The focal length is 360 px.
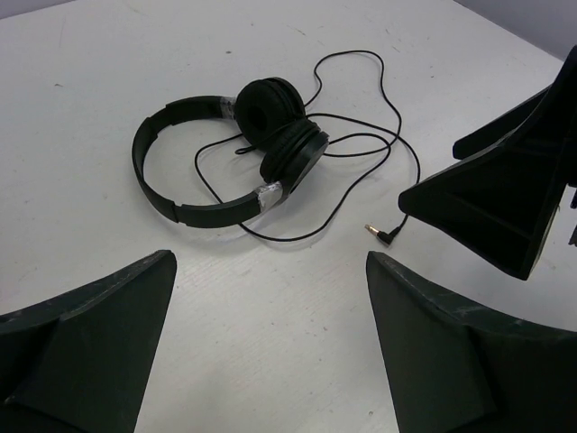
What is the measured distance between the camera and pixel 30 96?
393mm

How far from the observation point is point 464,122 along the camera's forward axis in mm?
416

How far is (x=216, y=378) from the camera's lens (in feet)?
0.84

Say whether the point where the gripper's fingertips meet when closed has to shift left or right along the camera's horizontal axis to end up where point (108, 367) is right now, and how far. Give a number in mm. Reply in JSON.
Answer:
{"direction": "left", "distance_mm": 42}

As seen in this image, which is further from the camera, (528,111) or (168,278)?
(528,111)

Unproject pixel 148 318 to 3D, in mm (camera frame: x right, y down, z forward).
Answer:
(-47, 35, 124)

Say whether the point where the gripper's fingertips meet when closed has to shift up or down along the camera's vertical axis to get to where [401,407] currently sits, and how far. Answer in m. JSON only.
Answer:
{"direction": "down", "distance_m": 0.039}

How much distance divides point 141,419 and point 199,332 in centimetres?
6.7

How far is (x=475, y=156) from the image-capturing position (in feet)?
0.55

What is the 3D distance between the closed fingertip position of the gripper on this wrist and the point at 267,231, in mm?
173

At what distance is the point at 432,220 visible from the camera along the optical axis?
0.20m

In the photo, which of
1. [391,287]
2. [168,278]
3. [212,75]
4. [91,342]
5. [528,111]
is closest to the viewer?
[91,342]

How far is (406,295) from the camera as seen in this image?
3.94 inches

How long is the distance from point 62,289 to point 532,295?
394mm

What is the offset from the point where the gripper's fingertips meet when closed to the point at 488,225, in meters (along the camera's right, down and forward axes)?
(0.110, -0.014, 0.029)

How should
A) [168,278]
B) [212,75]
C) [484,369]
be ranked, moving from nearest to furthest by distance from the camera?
[484,369] < [168,278] < [212,75]

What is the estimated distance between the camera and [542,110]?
0.13 meters

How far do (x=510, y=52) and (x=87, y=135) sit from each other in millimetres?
569

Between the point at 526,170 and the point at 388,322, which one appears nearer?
the point at 388,322

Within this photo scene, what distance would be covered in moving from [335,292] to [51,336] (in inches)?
9.61

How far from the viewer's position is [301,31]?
495mm

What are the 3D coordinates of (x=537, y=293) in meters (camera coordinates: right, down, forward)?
(0.223, 0.064, 0.304)

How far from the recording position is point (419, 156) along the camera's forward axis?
382 millimetres

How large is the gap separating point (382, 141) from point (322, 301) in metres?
0.20

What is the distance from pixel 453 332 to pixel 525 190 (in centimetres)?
11.8

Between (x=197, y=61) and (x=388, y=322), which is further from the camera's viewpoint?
(x=197, y=61)

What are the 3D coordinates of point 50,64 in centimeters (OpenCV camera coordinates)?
(-28.1, -18.8, 42.4)
